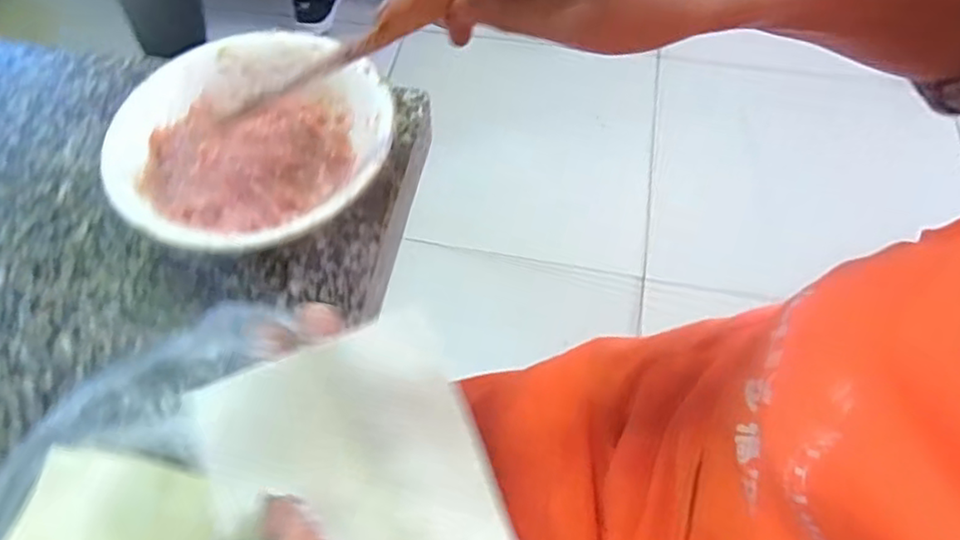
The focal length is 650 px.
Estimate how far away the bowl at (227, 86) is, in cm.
34.9
